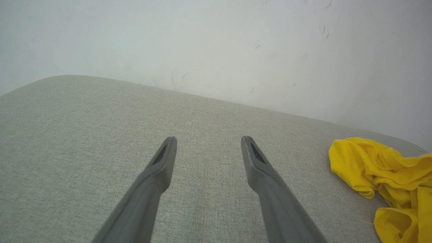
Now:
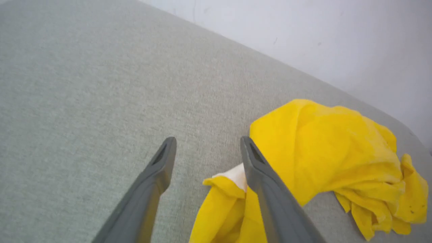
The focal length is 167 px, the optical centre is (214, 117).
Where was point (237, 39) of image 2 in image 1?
[216, 96]
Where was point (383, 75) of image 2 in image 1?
[365, 100]
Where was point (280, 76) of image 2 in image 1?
[261, 125]
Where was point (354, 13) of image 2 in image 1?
[315, 54]
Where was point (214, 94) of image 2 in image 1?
[189, 162]
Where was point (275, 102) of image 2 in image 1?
hidden
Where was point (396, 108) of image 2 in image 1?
[391, 127]
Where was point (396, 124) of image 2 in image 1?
[397, 145]
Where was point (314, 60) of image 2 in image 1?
[293, 100]
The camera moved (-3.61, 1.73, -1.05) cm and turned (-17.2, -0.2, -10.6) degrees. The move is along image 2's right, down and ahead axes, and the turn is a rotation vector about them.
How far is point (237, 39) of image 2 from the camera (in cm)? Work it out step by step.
Same point in image 1: (216, 96)
Lens distortion: small
With the camera's turn undone = (216, 96) rotated by (17.2, 0.2, 10.6) degrees = (226, 43)
Shift in x = 226 - 237 = -11 px
Pixels from centre = 226 - 214 = 12 px
Depth = (focal length * move right - pixels from centre * move ahead) / shift = (167 * (-3.61) - 12 * (-1.05)) / (-11) = (-602.87 - (-12.6)) / (-11) = -590.27 / (-11) = 53.7 cm
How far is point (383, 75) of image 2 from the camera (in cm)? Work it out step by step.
Same point in image 1: (365, 100)
Lens distortion: too large to triangulate
Depth: about 53.2 cm
